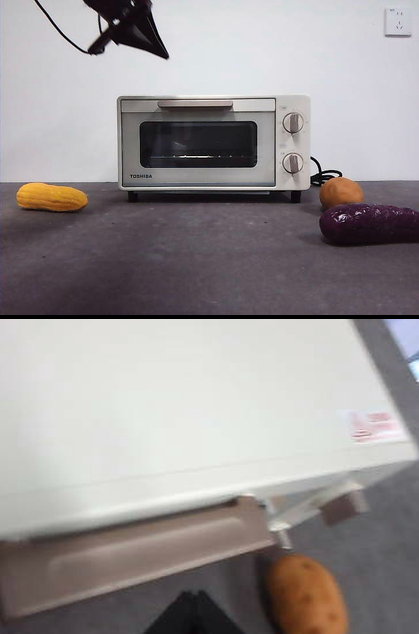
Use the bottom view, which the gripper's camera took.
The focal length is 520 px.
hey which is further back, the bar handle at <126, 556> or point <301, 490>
That would be point <301, 490>.
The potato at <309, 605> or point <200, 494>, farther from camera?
The potato at <309, 605>, it's more distant.
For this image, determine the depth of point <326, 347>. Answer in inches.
It's roughly 13.3 inches from the lens.
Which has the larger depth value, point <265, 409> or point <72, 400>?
Point <265, 409> is farther.
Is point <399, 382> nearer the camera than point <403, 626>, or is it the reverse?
Point <403, 626> is in front.
